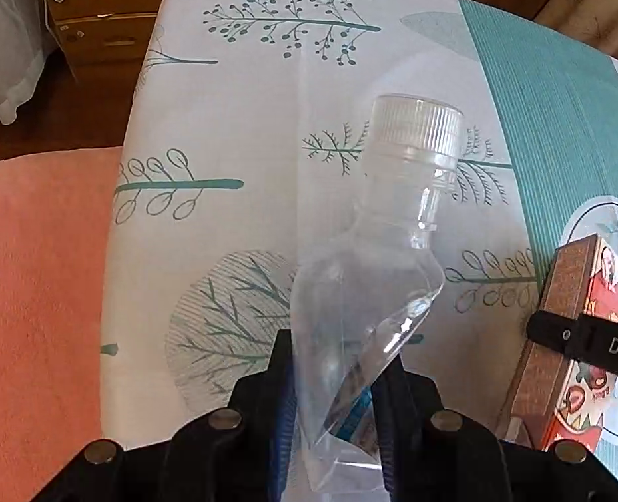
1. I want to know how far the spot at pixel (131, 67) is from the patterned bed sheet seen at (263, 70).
86.9 cm
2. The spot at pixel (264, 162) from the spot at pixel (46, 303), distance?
22.4 cm
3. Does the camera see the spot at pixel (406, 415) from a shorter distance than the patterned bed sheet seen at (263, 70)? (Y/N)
Y
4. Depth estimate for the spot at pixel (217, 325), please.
19.1 cm
